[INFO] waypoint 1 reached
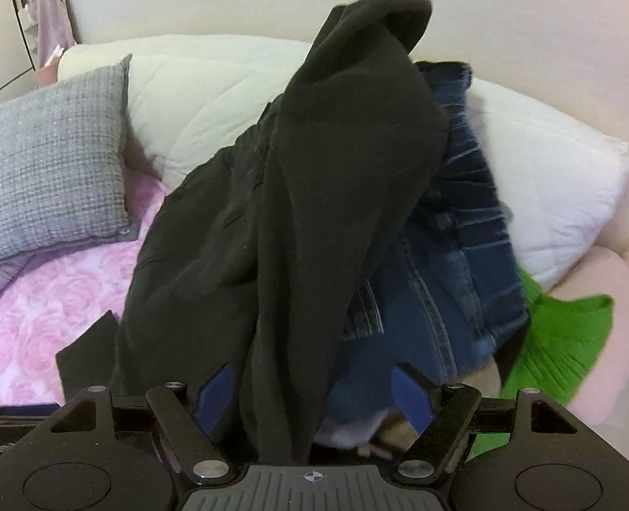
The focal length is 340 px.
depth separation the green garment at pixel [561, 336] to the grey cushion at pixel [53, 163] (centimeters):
23.1
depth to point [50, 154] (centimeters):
52.5
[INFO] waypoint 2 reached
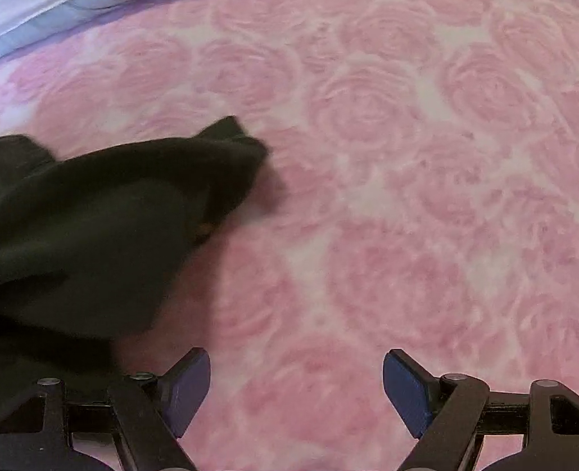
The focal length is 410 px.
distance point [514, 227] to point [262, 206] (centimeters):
23.3
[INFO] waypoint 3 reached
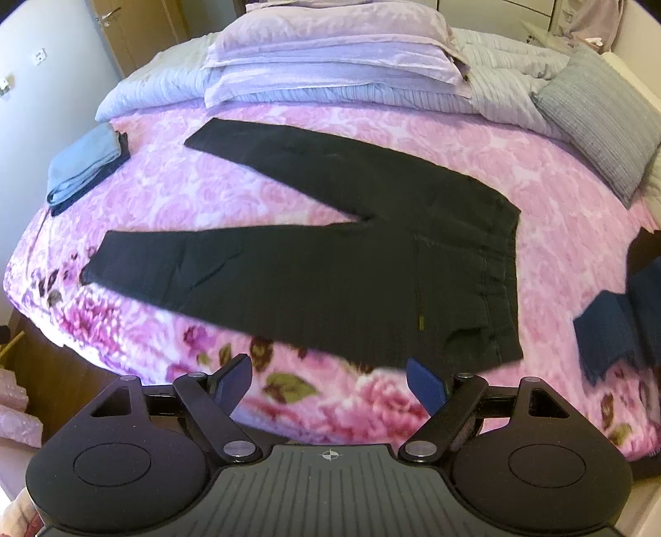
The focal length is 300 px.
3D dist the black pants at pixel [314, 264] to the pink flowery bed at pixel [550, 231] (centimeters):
49.7
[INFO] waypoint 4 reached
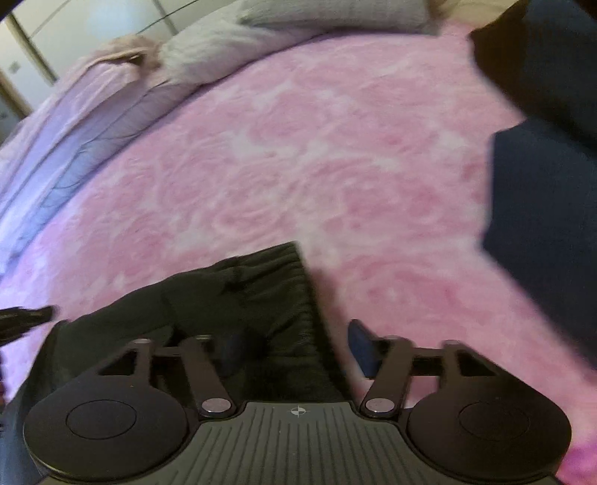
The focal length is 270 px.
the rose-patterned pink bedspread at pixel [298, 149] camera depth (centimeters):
28.8
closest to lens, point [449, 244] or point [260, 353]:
point [260, 353]
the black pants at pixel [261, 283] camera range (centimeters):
16.2
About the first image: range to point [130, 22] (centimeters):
72.5
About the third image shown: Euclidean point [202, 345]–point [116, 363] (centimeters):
20.6
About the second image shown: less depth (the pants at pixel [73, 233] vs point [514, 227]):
pants at pixel [73, 233]
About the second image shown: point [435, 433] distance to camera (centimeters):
7.0
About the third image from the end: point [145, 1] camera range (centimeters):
55.2
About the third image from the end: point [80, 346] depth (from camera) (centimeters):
29.0
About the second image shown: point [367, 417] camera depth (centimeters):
29.4
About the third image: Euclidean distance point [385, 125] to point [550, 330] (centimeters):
60.4
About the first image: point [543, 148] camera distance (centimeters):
28.6
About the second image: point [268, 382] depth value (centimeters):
31.3
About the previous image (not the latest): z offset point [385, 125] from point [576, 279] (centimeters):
23.3
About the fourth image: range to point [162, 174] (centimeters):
37.7
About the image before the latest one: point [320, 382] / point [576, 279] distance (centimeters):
52.4
